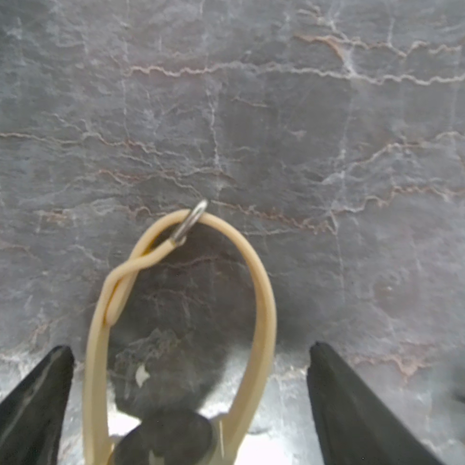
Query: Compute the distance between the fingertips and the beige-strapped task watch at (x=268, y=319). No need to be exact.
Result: 1 inch.
